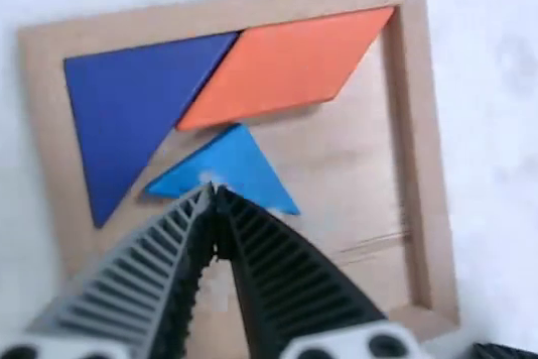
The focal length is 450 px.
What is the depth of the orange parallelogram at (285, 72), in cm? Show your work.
Physical size ~ 2.5 cm
Edge pixels: (276, 25), (293, 107)
Size in the image = sqrt((293 - 276)**2 + (107 - 25)**2) = 84 px
Distance = focal length * physical size / size in the image = 450 * 2.5 / 84 = 13.4 cm
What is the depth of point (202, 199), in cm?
11.8
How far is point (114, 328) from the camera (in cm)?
7.9
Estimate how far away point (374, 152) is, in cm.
15.3
